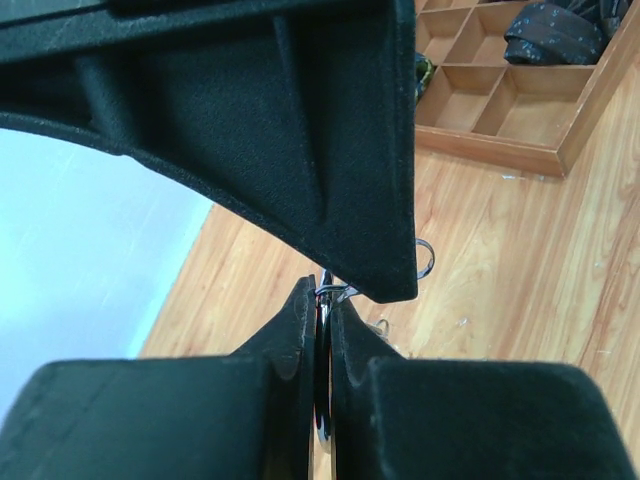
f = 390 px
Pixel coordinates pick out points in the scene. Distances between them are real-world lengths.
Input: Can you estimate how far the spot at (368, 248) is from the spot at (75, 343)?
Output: Approximately 73.2 centimetres
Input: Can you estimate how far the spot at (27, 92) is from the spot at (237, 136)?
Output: Approximately 4.4 centimetres
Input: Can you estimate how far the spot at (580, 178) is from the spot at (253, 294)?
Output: Approximately 43.2 centimetres
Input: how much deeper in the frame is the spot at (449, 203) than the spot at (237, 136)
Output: Approximately 35.0 centimetres
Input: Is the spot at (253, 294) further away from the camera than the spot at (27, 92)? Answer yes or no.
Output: Yes
